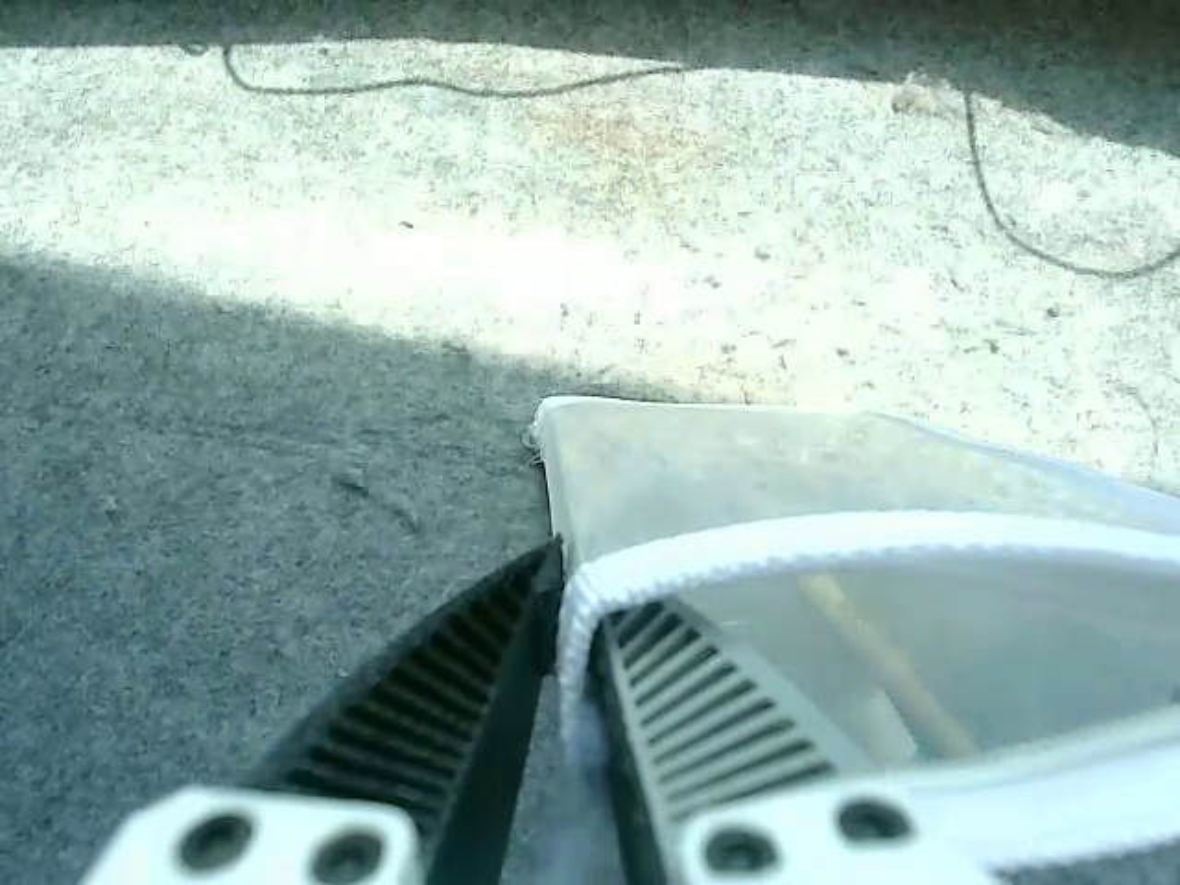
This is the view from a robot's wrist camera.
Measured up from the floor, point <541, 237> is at 0 millimeters.
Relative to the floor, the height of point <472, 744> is 207 millimeters.
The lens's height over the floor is 304 millimeters.
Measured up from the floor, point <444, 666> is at 196 millimeters.
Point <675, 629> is 191 millimeters above the floor.
